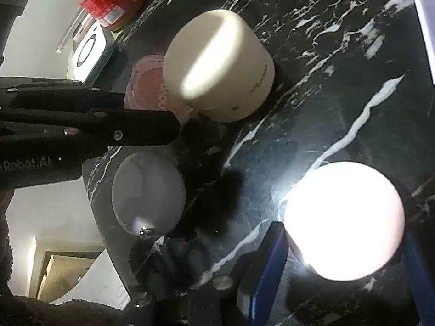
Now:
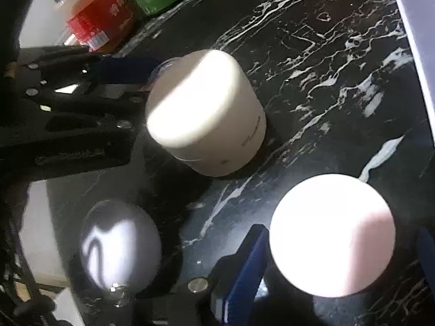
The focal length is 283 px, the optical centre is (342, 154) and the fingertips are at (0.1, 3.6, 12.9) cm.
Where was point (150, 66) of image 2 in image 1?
[165, 31]
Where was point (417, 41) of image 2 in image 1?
out of view
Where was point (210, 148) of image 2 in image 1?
[219, 98]
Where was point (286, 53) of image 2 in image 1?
[292, 4]
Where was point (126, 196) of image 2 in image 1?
[151, 148]
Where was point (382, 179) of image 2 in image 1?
[382, 116]
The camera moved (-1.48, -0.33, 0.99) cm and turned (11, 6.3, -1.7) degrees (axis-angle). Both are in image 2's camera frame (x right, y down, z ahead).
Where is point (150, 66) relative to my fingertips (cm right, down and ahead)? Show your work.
Same point in image 1: (165, 31)
Lens distortion: too large to triangulate
Depth ≈ 16.8 cm
Right of the camera ≈ -14.4 cm
Down from the camera ≈ -6.5 cm
From the fingertips = (right, down, depth) − fingertips = (-14.4, -6.5, 16.8) − (0.1, 3.6, 12.9) = (-14.5, -10.1, 3.9) cm
Between the fingers? no
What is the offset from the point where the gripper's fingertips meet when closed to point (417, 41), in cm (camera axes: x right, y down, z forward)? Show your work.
Same point in image 1: out of view, so can't triangulate
Depth ≈ 16.3 cm
Right of the camera ≈ 4.7 cm
Down from the camera ≈ -7.1 cm
From the fingertips = (right, down, depth) − fingertips = (4.7, -7.1, 16.3) − (0.1, 3.6, 12.9) = (4.6, -10.7, 3.4) cm
Between the fingers? no
